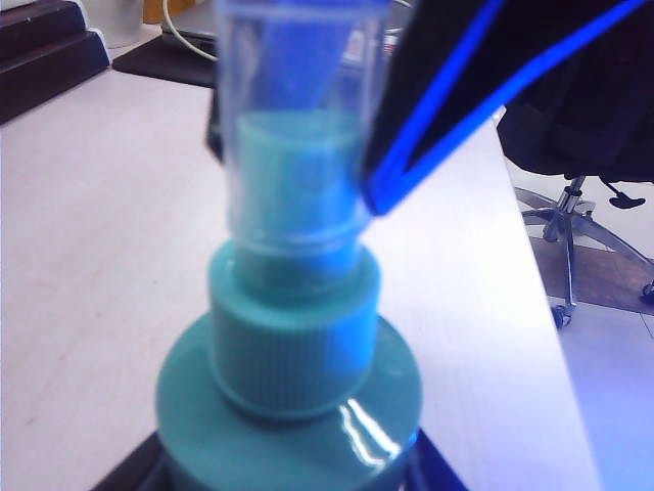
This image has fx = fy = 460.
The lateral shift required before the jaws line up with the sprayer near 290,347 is 3 mm right.
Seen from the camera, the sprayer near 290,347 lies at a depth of 66 mm.
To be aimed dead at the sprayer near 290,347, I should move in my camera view up.
